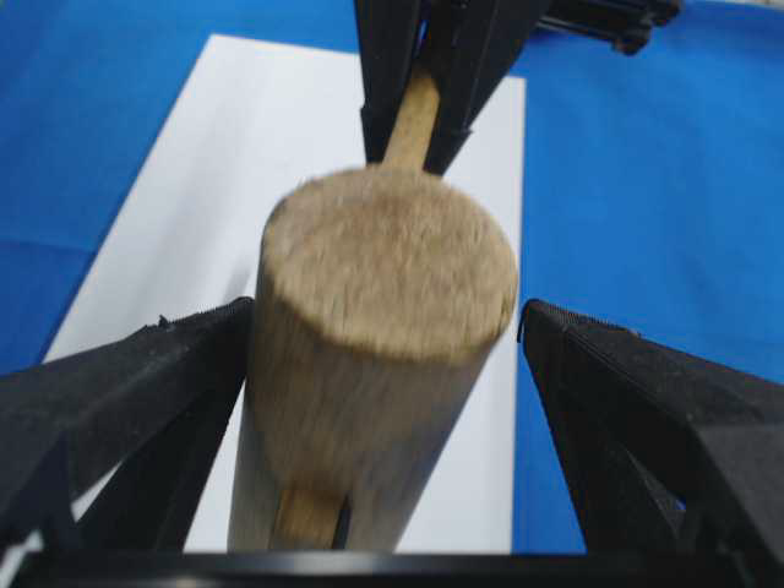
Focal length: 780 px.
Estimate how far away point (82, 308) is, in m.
0.38
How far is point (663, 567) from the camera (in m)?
0.09
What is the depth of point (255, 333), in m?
0.12
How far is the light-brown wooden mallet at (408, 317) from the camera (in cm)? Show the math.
Real size ≈ 3.7 cm
Opposite edges: (256, 300), (504, 328)
Size in the image = √((504 - 256)² + (328 - 300)²) = 250 px
Distance from the camera = focal length · real size / size in the image = 780 · 3.7 / 250 = 11.5 cm
